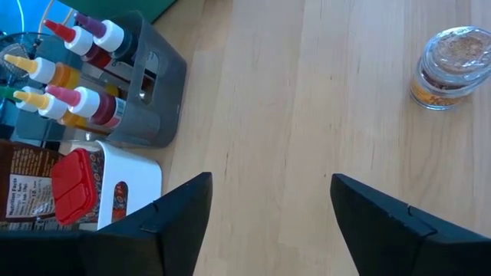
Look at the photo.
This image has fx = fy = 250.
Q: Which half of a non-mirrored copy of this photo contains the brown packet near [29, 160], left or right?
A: Left
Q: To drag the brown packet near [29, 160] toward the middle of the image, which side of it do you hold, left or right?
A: Right
